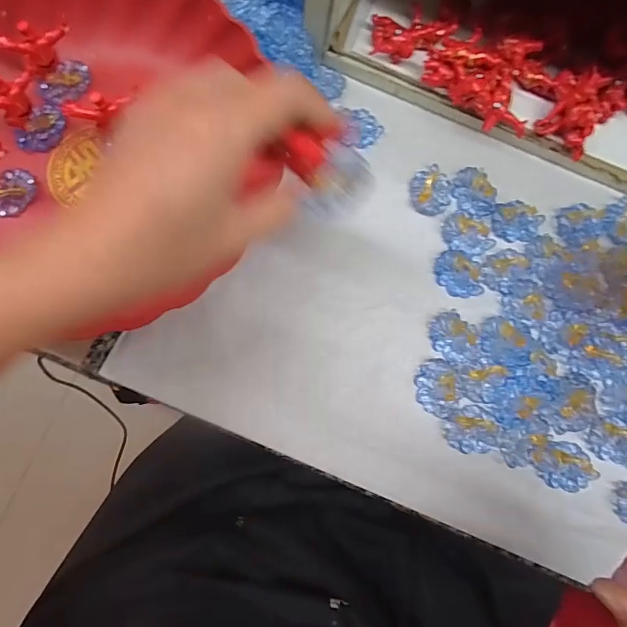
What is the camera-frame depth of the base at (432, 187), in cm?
32.1
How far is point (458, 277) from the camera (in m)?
0.309
